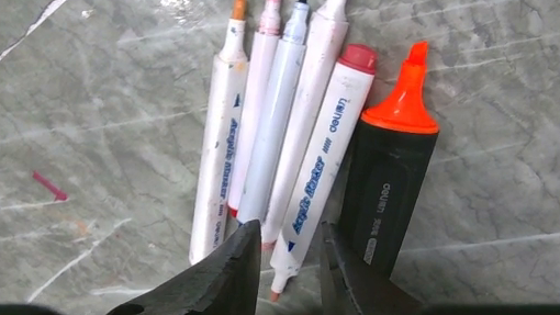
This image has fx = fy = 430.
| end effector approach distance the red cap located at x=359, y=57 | 1.5 inches |
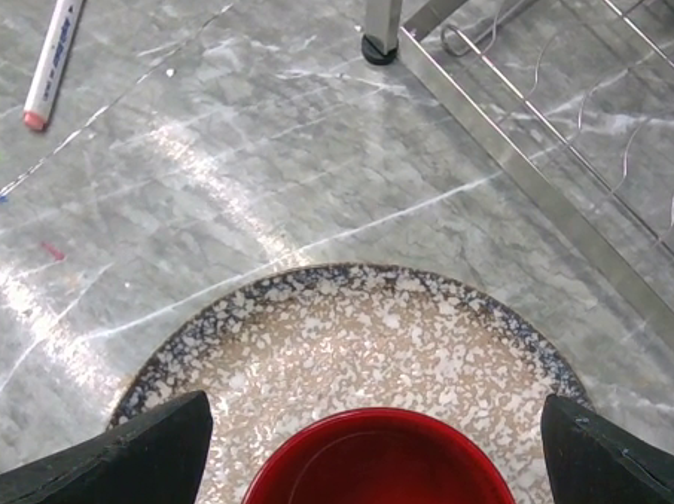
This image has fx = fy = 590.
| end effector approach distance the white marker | 9.6 inches |
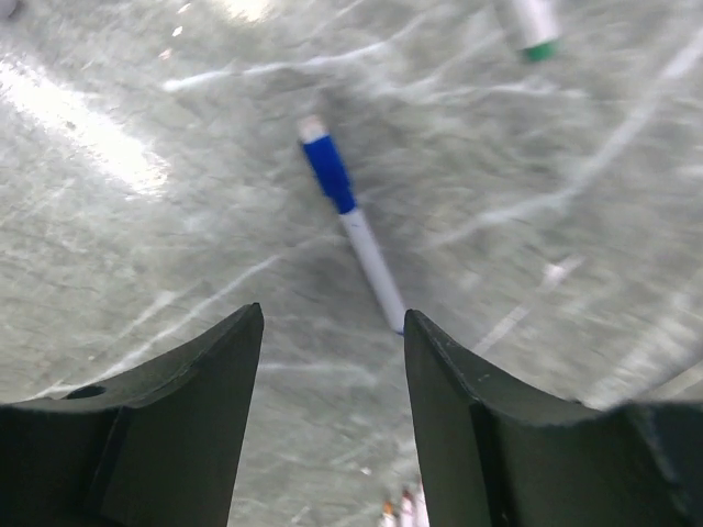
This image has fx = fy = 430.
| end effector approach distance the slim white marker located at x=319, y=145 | 2.2 inches |
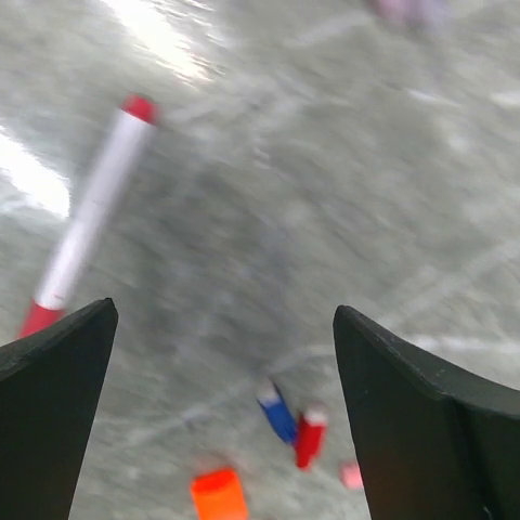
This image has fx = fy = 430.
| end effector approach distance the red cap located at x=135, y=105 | 2.8 inches |
